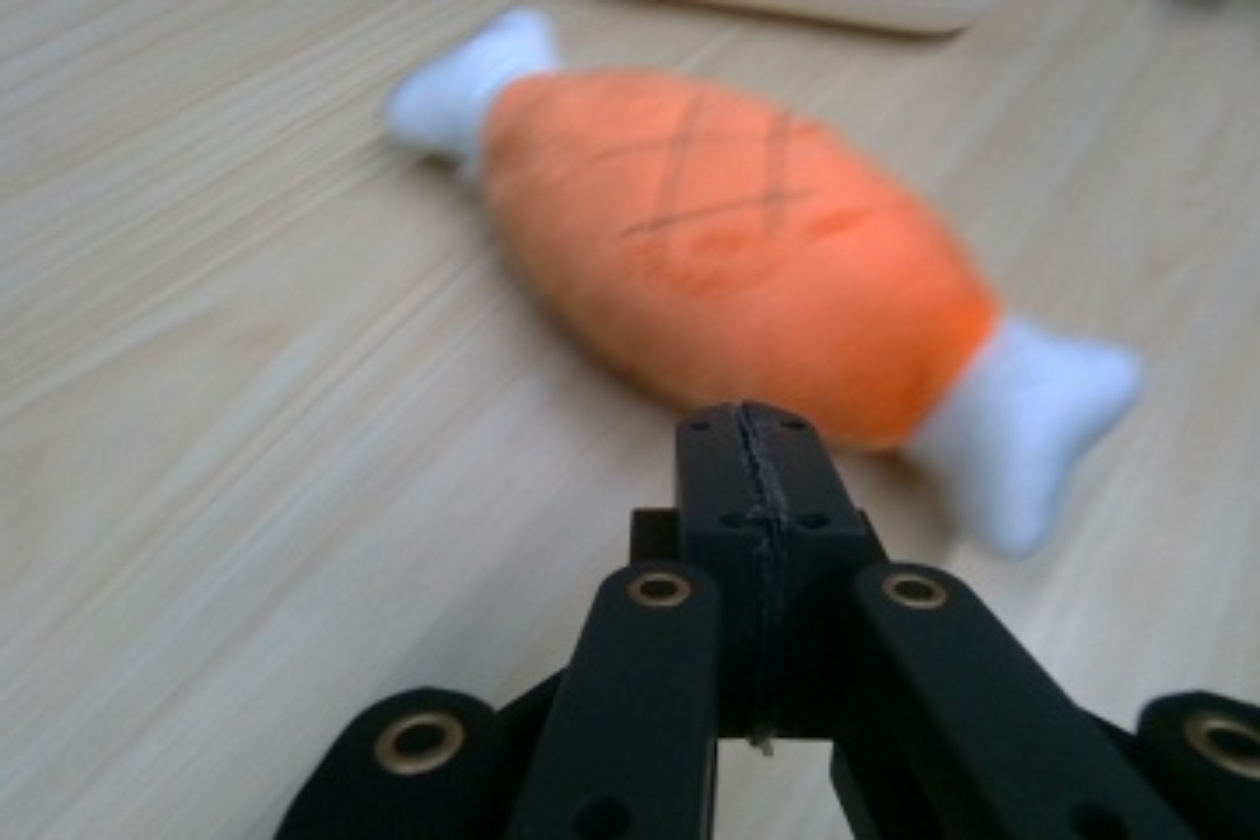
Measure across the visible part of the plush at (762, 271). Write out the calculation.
Actual span ~ 18.3 cm
Opposite edges: (397, 89), (1098, 439)
Span in the image = sqrt((1098 - 397)**2 + (439 - 89)**2) = 784 px
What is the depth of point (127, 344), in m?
0.175
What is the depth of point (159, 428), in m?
0.166
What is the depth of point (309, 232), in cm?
19.7
